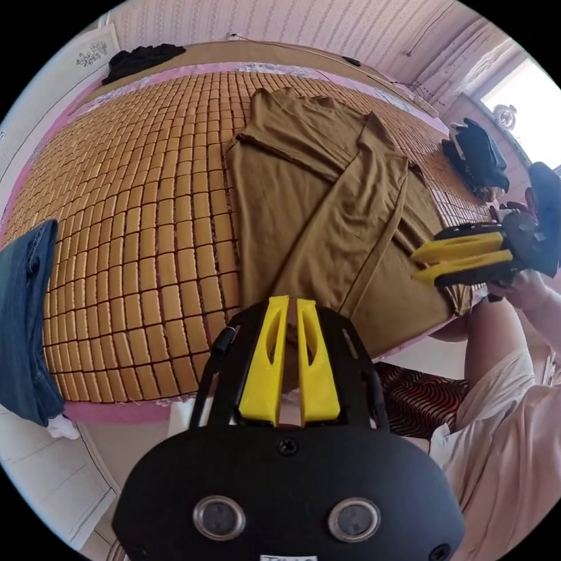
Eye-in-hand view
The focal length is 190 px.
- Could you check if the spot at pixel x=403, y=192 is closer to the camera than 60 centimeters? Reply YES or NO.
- YES
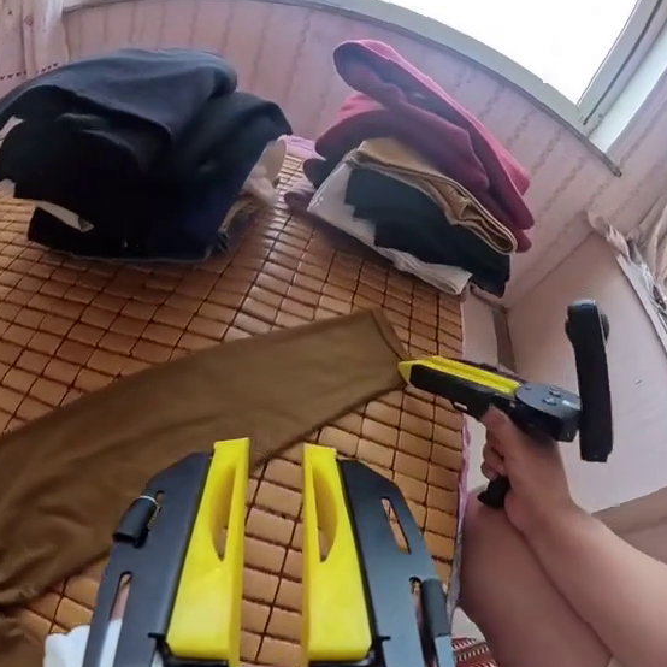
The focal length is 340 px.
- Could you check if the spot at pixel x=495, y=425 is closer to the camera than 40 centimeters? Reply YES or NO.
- YES
